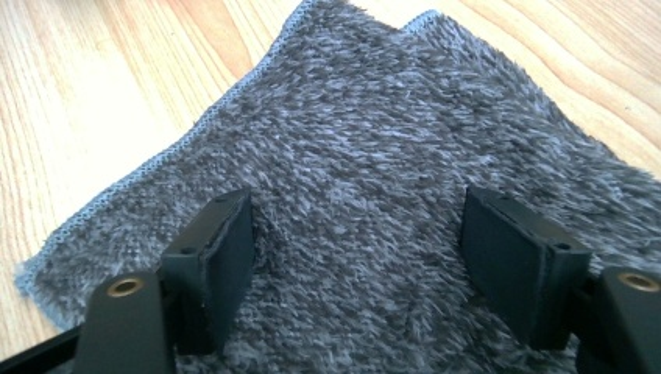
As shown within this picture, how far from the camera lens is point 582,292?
6.0cm

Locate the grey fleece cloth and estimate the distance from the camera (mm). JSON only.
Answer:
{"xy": [374, 141], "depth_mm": 103}

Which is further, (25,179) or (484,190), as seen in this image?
(25,179)

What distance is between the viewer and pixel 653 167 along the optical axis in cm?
12.0

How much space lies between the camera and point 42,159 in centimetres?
11.8

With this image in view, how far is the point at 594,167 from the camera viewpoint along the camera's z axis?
0.10 metres

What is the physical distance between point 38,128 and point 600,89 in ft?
0.71

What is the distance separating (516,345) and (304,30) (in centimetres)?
12.2

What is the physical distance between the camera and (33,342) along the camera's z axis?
3.46 inches

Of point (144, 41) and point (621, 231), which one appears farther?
point (144, 41)

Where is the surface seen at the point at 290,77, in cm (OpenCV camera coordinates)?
(-1.3, -3.8, 11.6)

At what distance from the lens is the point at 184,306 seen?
6.1 cm

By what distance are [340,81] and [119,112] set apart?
84 mm

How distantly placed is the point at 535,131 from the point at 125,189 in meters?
0.12

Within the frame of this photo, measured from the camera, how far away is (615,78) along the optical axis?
0.14 meters

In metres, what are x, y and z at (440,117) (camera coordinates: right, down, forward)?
(0.035, -0.022, 0.107)

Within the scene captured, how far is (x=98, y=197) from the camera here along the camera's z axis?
0.10 m

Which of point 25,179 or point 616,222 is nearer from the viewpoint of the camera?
point 616,222
